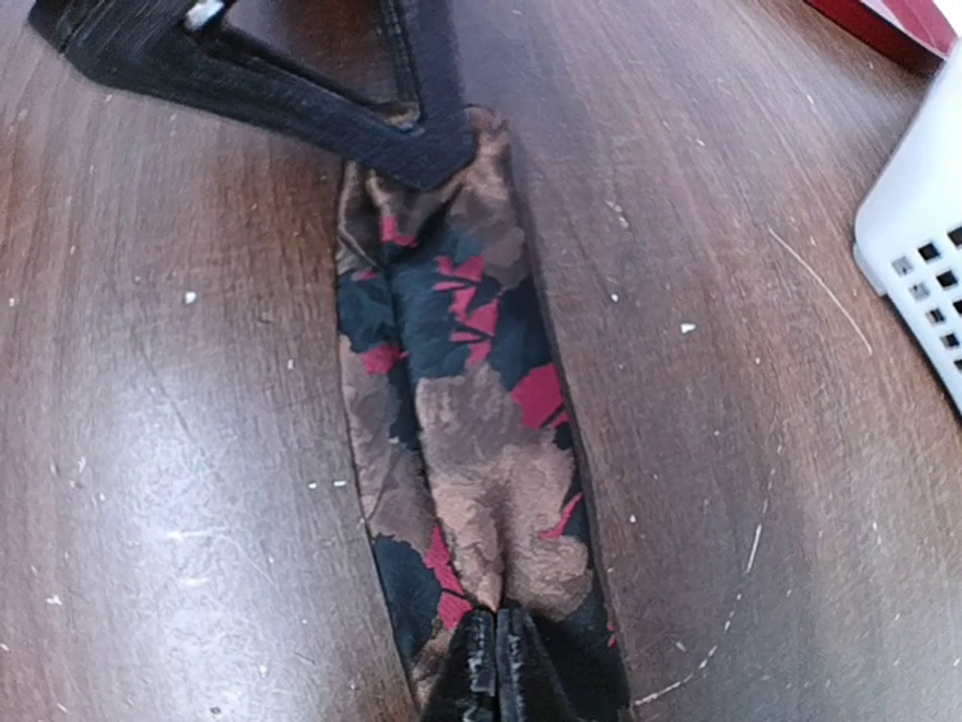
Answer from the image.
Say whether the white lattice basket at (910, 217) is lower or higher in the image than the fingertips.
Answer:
In the image, the white lattice basket at (910, 217) appears higher than the fingertips.
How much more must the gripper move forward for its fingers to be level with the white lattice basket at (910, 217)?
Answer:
Around 5.6 cm forward.
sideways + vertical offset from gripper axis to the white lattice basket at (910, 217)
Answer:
Move the gripper 12.4 cm right and 8.1 cm up.
